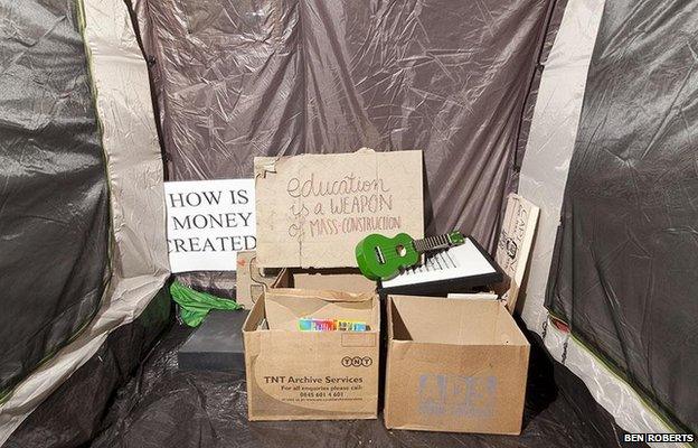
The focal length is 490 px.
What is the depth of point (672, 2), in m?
1.313
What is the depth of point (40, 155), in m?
1.489
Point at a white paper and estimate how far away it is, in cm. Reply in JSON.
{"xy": [209, 223], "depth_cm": 216.1}
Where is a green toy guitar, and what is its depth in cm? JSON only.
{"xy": [397, 252], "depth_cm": 193.6}
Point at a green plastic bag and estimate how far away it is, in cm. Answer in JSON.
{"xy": [197, 304], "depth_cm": 221.2}
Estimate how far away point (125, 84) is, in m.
1.855
